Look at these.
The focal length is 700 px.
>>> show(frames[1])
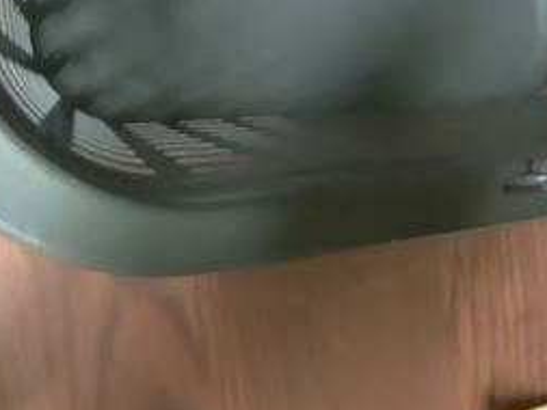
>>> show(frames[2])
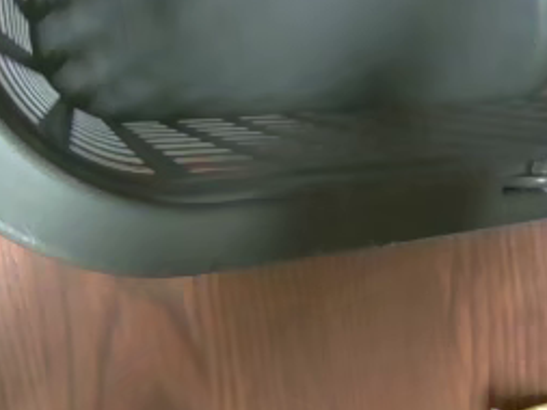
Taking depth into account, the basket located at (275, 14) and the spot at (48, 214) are 29.2 centimeters apart.
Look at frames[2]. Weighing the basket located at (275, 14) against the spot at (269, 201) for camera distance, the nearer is the spot at (269, 201).
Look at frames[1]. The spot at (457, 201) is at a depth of 19.8 centimeters.
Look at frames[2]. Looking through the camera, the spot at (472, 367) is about 53.9 centimeters away.
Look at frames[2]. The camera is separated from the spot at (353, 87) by 44.5 centimeters.
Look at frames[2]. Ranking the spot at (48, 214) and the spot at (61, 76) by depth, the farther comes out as the spot at (61, 76).
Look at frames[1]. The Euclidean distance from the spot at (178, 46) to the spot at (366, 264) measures 20.5 centimeters.
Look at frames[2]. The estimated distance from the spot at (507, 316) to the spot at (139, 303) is 28.2 centimeters.
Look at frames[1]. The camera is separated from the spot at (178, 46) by 40.6 centimeters.
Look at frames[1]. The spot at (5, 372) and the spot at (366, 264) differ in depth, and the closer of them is the spot at (5, 372).
